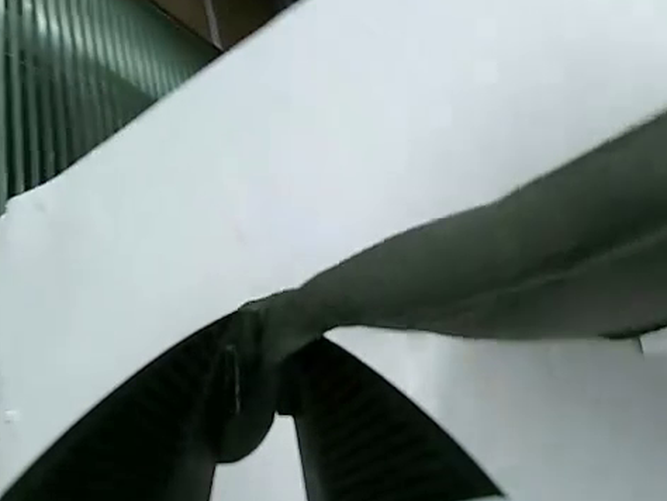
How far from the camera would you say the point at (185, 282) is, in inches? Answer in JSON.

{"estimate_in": 19.8}

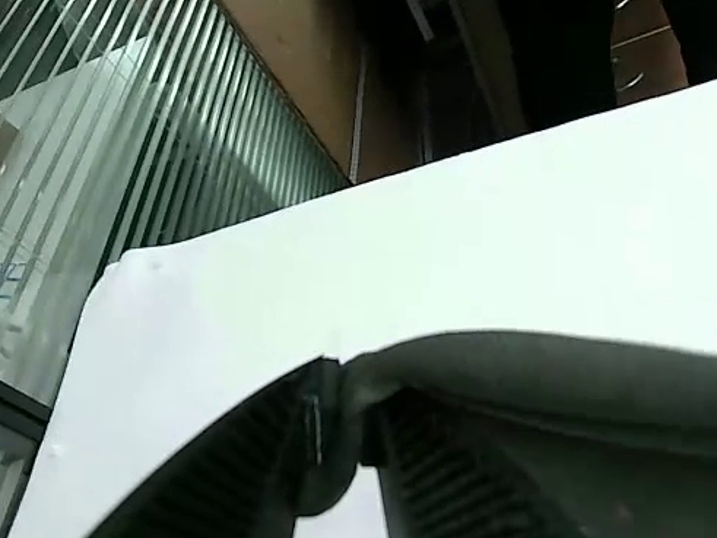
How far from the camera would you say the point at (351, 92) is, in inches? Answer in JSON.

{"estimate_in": 64.4}

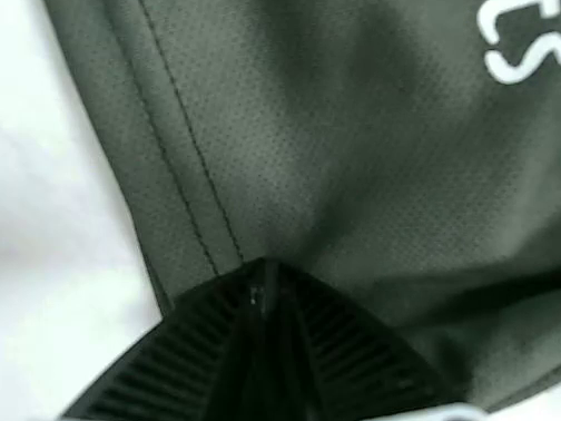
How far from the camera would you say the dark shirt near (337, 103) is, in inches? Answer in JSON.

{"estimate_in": 4.1}

